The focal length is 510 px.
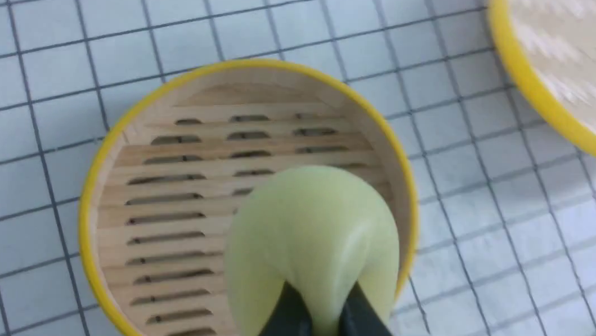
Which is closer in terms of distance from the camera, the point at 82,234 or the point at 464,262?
the point at 82,234

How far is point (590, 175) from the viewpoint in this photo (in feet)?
1.532

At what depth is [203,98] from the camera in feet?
1.204

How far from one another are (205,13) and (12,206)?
0.210m

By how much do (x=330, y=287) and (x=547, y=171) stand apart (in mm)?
426

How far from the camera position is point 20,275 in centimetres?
35.6

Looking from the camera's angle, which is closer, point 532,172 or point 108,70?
point 108,70

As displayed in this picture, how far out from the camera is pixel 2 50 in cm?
38.7

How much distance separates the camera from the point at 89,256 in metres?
0.308

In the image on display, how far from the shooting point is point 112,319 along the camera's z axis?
0.302 m

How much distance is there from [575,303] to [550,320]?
0.030 m

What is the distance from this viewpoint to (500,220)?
0.439 metres

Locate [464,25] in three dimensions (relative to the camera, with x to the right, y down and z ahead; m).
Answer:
(0.154, -0.132, 0.477)

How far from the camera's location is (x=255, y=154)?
0.378 meters

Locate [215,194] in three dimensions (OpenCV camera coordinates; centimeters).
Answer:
(-5.9, 1.9, 36.4)

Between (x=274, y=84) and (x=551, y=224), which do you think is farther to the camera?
(x=551, y=224)

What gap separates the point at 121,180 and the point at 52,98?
3.83 inches
